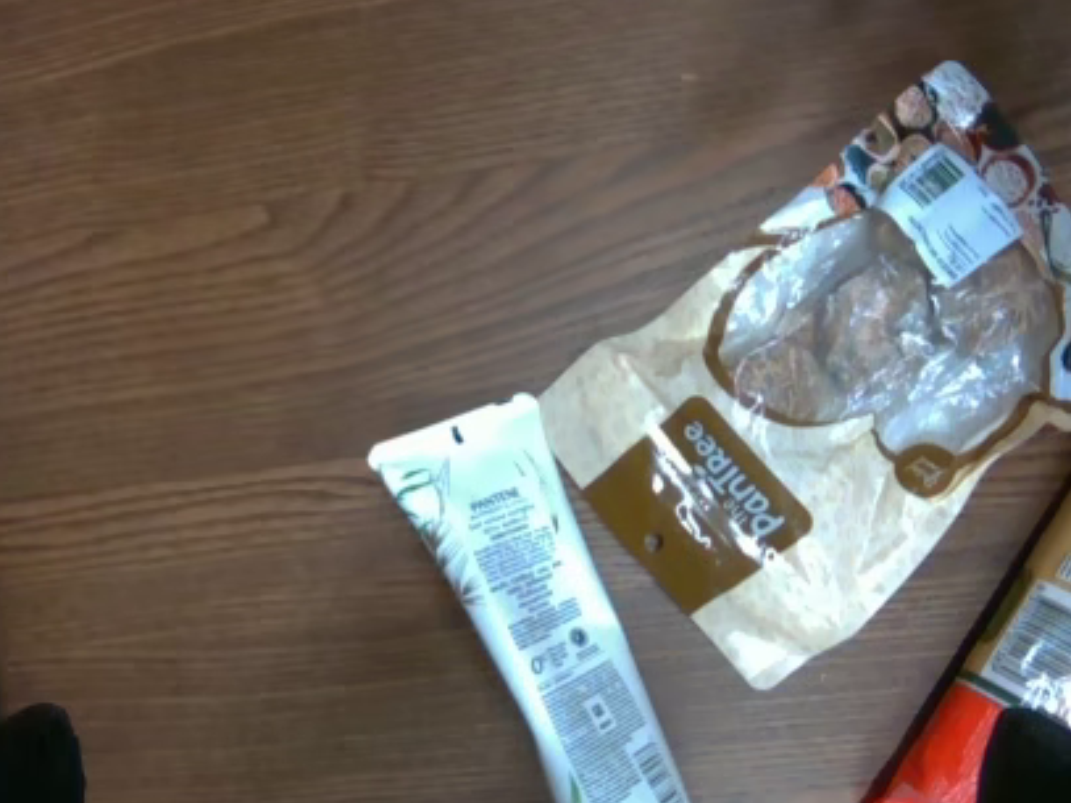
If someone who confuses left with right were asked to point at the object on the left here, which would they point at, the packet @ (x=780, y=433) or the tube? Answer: the packet
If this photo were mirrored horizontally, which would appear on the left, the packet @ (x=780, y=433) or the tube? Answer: the packet
